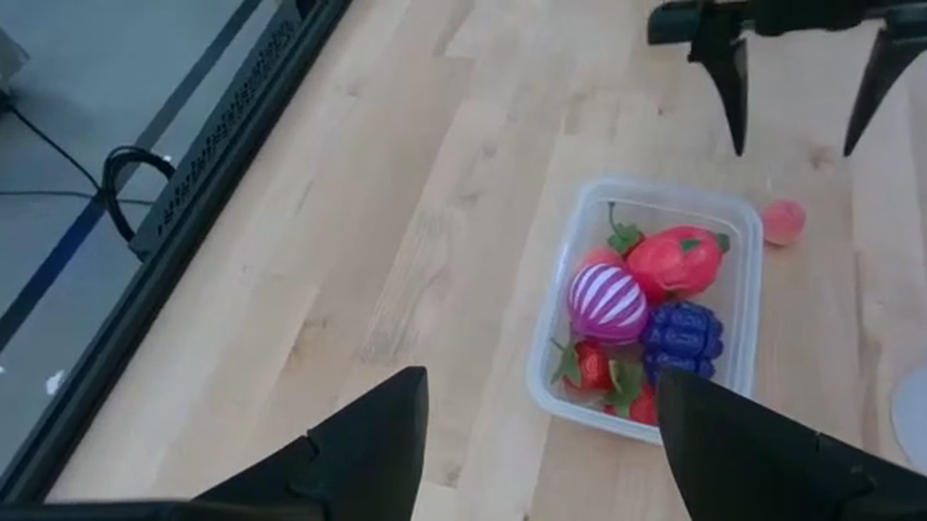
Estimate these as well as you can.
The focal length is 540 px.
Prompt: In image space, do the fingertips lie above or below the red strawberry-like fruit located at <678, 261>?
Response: below

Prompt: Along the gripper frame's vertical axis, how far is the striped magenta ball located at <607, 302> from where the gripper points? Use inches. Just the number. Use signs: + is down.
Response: 2.2

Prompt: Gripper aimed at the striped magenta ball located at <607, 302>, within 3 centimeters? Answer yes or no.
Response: no

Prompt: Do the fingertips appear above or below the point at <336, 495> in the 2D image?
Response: above

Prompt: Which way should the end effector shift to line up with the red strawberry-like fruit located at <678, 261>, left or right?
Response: right

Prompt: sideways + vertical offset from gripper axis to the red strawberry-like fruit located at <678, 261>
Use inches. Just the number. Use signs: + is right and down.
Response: [4.1, 1.4]

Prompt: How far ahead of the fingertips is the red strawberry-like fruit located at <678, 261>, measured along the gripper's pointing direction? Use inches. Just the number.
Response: 9.2

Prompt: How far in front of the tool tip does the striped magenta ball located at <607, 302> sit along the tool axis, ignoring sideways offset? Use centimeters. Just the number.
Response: 20.9

